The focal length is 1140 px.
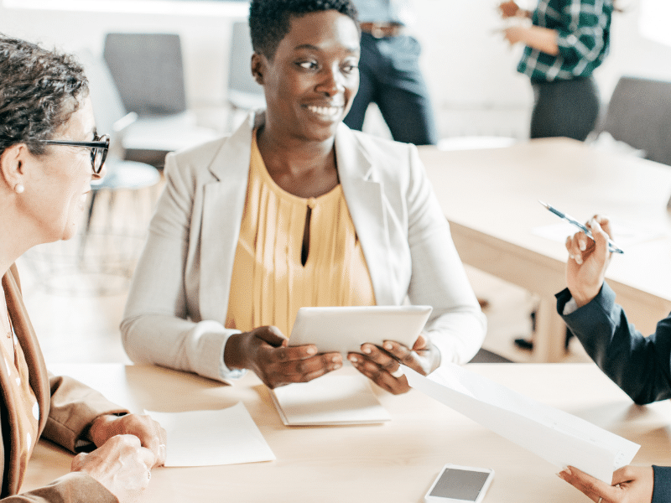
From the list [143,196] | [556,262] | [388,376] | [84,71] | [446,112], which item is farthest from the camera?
[446,112]

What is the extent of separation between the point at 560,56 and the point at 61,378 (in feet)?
9.32

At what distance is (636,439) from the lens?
1.57 m

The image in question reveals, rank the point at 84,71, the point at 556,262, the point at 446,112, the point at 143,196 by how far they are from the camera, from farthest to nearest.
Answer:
the point at 446,112
the point at 143,196
the point at 556,262
the point at 84,71

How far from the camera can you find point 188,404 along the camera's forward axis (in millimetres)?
1676

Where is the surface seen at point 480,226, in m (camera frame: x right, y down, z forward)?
(0.36, -0.06, 2.82)

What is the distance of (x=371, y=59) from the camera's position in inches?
154

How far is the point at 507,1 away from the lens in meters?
4.46

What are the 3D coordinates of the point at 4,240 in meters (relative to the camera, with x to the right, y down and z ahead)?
(-0.37, -0.01, 1.34)

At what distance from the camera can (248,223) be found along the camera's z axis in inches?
80.6

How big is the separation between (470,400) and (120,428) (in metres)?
0.45

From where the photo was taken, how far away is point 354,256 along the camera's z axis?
2.06m

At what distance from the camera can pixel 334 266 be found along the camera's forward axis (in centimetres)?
206

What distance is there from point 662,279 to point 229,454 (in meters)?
1.20

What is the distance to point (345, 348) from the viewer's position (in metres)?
1.68

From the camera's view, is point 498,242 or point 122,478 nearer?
point 122,478

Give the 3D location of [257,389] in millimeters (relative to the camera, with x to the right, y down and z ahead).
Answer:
(-115, 207, 1734)

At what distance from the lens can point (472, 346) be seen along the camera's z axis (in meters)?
1.98

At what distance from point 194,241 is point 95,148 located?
2.19ft

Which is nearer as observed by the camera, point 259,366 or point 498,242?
point 259,366

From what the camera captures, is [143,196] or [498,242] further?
[143,196]

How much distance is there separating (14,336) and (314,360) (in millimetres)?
425

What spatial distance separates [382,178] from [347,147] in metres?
0.09
